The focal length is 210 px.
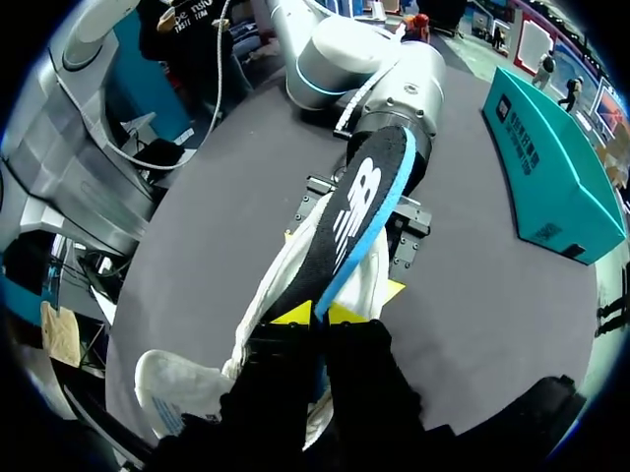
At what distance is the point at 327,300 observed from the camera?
0.309ft

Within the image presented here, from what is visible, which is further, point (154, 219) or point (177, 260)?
point (154, 219)

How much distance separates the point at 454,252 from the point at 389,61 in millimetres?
258

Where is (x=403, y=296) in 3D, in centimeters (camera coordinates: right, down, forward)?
(9.0, 7.5, 20.3)

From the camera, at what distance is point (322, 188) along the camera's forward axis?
205 mm

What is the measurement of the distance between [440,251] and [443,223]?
39mm

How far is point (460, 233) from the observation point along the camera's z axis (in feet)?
0.737

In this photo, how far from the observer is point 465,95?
38.5 centimetres

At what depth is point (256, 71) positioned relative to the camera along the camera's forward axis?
2.456 metres

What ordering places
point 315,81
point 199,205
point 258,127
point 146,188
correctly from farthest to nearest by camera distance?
point 146,188 → point 258,127 → point 199,205 → point 315,81

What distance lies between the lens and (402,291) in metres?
0.206

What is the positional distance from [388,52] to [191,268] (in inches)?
15.90

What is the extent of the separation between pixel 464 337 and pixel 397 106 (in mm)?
267

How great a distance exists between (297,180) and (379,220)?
22.7cm

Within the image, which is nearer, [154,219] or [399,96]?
[399,96]

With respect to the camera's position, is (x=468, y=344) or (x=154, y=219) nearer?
(x=468, y=344)

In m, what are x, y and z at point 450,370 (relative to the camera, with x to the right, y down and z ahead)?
(0.143, 0.158, 0.153)

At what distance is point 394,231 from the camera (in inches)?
7.93

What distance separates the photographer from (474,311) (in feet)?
0.584

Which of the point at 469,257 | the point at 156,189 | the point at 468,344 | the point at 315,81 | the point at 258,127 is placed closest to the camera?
the point at 468,344

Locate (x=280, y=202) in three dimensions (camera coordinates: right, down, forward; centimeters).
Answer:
(-5.4, -3.3, 27.9)

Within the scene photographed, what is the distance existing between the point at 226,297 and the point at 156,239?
196mm

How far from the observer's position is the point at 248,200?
29.0cm
